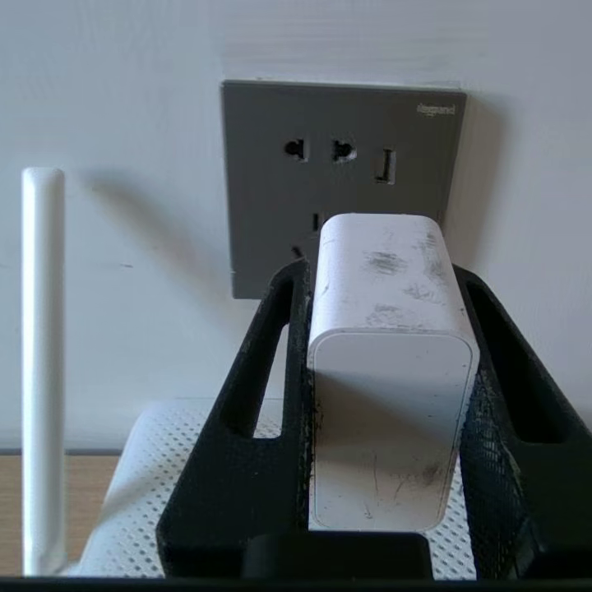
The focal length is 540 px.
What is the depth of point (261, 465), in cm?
7.5
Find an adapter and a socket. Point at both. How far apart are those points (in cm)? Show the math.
Adapter: at (390, 371), depth ≈ 9.4 cm
Socket: at (343, 177), depth ≈ 20.3 cm
Difference in the image plane ≈ 6.0 cm
Depth difference = 20.3 - 9.4 = 10.9 cm
Straight-line distance = √(difference in the image plane² + depth difference²) = √(6.0² + 10.9²) = 12.4 cm
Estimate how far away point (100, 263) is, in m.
0.23
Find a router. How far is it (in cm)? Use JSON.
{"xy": [132, 485], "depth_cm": 23.8}
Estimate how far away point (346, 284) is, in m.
0.10
